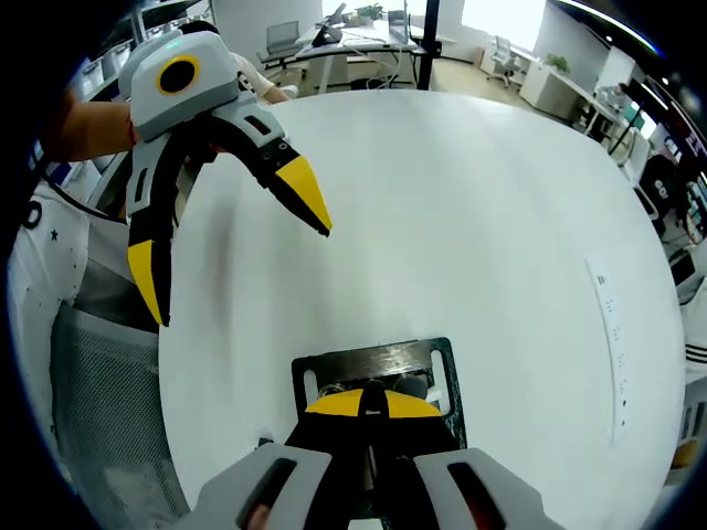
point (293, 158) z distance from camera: 12cm.
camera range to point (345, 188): 26cm.
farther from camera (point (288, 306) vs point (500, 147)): Point (500, 147).
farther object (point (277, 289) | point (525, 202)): Point (525, 202).
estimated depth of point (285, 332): 20cm.
